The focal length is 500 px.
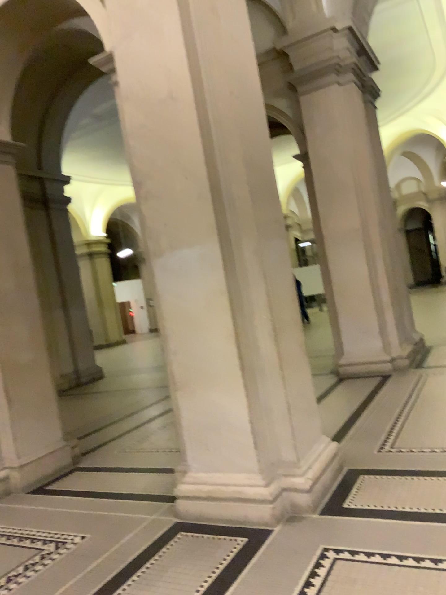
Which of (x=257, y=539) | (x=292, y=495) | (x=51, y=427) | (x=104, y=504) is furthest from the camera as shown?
(x=51, y=427)

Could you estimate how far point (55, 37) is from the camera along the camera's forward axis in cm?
472

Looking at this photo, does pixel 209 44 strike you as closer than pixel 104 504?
Yes

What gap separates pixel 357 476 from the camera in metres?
3.41

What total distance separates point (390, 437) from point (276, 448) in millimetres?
1379

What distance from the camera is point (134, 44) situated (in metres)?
3.31

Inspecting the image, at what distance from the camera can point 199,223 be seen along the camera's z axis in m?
3.14

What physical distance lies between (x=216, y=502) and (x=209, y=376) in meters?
0.81

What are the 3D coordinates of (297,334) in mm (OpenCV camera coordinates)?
(520, 301, 3416)

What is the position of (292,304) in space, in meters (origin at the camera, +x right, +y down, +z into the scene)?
(0.50, 0.09, 3.47)

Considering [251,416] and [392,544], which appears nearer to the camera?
[392,544]

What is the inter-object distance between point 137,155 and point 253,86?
95 cm

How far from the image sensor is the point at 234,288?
126 inches

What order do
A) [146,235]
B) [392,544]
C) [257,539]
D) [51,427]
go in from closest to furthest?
[392,544] < [257,539] < [146,235] < [51,427]

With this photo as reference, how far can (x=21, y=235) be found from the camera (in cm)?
484

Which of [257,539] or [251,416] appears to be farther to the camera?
[251,416]

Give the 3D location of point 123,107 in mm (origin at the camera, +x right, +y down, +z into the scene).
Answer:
(-672, -1251, 3369)

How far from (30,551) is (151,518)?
0.79 meters

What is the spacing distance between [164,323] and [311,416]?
46.4 inches

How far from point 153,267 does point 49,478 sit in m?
2.44

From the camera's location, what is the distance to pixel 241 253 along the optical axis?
3.20 meters

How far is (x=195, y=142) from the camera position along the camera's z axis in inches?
123

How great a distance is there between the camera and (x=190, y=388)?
3277 mm
